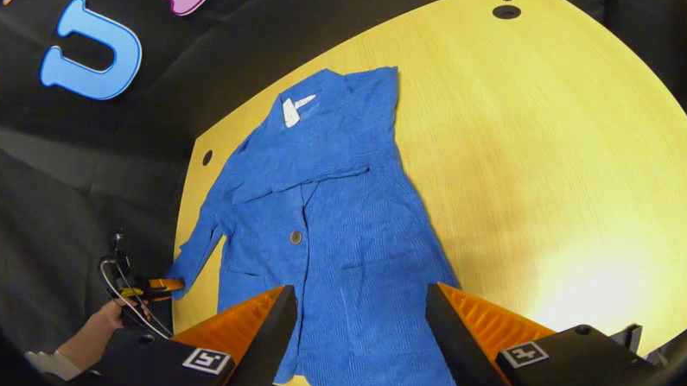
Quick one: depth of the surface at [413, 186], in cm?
35cm, roughly.
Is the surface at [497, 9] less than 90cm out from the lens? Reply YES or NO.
YES.
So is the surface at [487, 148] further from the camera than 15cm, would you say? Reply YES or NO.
YES.
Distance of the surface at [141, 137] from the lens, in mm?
That's 756mm.
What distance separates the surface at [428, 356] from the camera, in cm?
It's roughly 25cm from the lens.
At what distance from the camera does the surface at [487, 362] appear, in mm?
Looks like 67mm.
